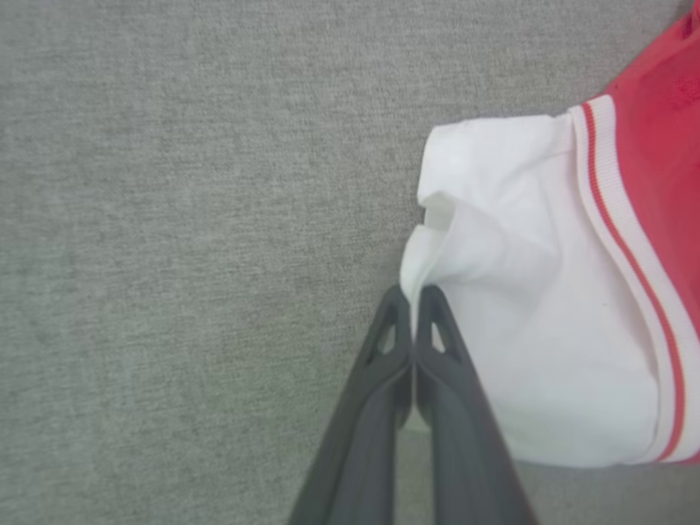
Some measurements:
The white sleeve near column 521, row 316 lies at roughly 0.13 m from the camera.
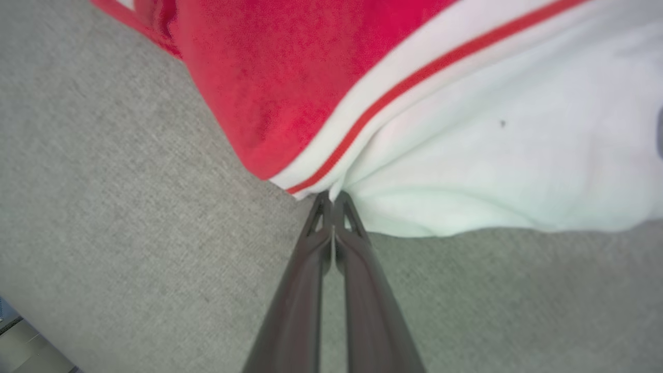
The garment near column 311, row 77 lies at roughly 0.08 m from the camera.
